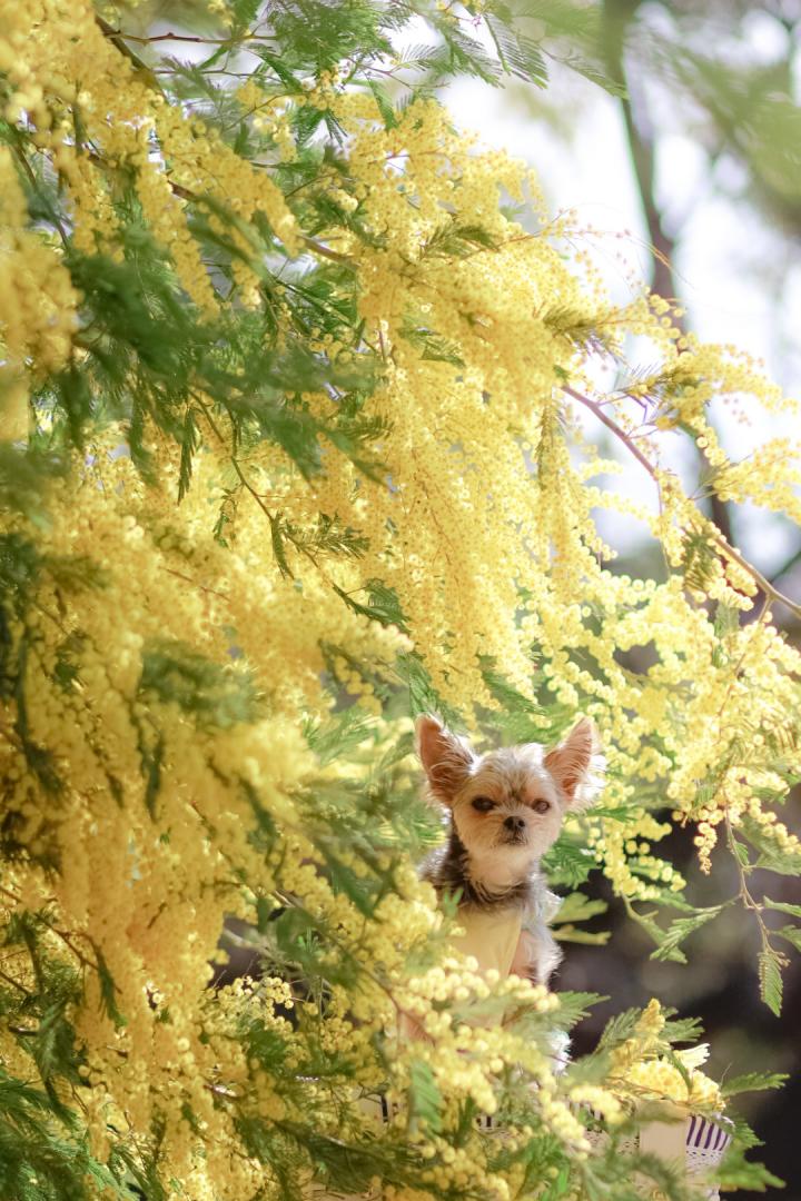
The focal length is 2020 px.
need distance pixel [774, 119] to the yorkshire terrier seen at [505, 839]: About 75.2 cm
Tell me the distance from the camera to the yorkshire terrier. About 149.2 cm
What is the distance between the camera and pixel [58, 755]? About 107.0 cm
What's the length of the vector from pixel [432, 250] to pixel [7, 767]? About 40.0 cm
